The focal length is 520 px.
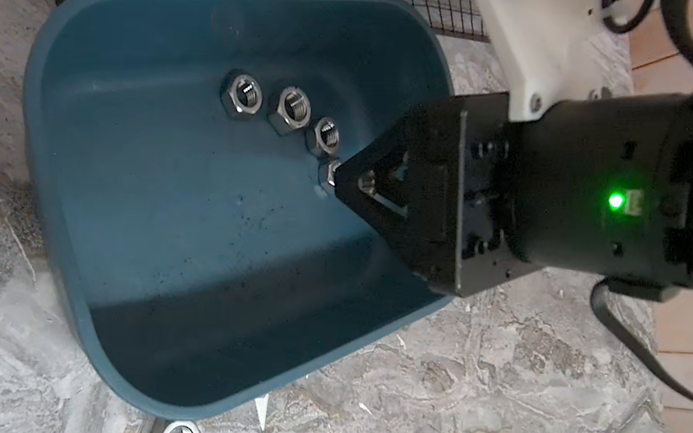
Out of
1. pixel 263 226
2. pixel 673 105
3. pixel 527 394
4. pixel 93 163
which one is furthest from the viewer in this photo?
pixel 527 394

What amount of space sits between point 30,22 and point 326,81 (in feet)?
0.565

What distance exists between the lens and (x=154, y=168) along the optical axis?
257mm

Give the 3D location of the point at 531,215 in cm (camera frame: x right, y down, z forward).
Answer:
(5.9, 0.1, 19.3)

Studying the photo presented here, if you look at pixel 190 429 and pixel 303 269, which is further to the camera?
pixel 303 269

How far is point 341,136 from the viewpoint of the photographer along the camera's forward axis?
1.140 feet

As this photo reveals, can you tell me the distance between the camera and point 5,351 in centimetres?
19.9

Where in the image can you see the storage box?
(187, 261)

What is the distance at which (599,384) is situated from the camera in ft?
1.834

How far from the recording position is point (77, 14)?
18.1 centimetres

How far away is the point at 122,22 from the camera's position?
0.207m

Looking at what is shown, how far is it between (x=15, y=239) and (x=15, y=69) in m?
0.073

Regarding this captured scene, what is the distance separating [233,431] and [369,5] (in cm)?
22.5

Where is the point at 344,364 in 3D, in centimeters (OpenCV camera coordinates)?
(-0.3, 9.0, 33.5)

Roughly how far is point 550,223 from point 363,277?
0.170 meters

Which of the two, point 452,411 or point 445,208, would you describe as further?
point 452,411

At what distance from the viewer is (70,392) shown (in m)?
0.216

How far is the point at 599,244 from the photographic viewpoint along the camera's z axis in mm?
177
